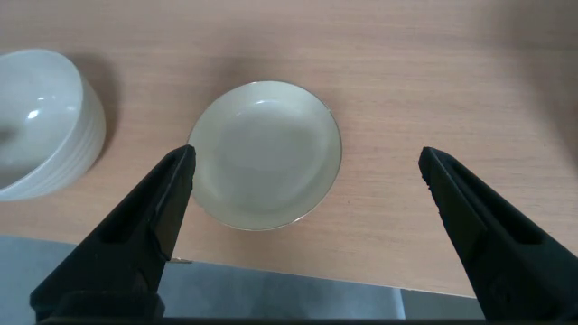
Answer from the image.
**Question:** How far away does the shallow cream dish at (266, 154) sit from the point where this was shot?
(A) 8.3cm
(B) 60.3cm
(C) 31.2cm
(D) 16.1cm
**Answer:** C

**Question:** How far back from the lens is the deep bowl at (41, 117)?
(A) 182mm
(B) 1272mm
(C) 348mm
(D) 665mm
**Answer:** C

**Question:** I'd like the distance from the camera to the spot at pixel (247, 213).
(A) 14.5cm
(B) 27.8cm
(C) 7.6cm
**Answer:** B

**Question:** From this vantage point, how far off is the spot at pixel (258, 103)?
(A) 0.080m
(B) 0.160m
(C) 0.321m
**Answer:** C

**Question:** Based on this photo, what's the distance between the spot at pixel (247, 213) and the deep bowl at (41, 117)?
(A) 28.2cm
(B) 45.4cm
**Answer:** A

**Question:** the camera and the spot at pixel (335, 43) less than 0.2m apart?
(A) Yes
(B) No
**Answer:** B

